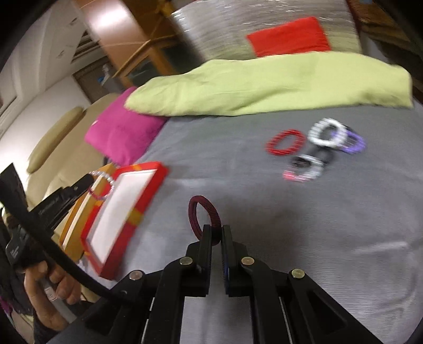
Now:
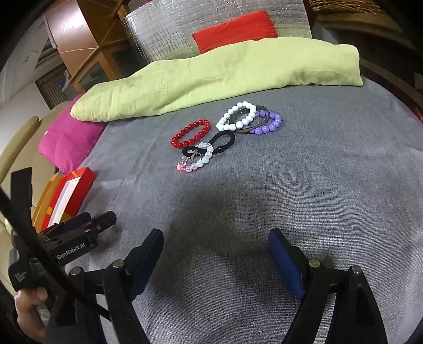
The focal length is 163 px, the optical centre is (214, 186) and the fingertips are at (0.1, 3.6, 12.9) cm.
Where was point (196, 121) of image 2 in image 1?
[286, 130]
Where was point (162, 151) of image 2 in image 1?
[256, 155]
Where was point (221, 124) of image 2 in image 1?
[315, 138]
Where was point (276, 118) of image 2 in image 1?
[359, 139]
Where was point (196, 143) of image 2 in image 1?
[296, 154]
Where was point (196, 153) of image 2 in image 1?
[303, 164]
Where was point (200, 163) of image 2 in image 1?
[312, 175]
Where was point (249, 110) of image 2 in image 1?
[336, 128]
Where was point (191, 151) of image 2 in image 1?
[297, 162]
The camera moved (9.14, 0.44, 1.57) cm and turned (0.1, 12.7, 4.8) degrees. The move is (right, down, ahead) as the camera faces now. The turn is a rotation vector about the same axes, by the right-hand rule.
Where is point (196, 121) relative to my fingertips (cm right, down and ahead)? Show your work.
Same point in image 1: (286, 130)
Lens distortion: too large to triangulate
Depth ≈ 25.6 cm
Right of the camera ≈ -3.1 cm
Down from the camera ≈ -10.8 cm
From the fingertips = (right, down, depth) - fingertips = (-3.1, -10.8, 25.6) - (0.1, 3.6, 12.9) = (-3.2, -14.4, 12.7) cm
Between the fingers? no
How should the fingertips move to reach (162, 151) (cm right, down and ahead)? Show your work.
Same point in image 1: (256, 155)
Lens distortion: too large to triangulate
Depth ≈ 24.9 cm
Right of the camera ≈ -8.3 cm
Down from the camera ≈ -5.6 cm
From the fingertips = (right, down, depth) - fingertips = (-8.3, -5.6, 24.9) - (0.1, 3.6, 12.9) = (-8.4, -9.2, 12.0) cm
Between the fingers? no
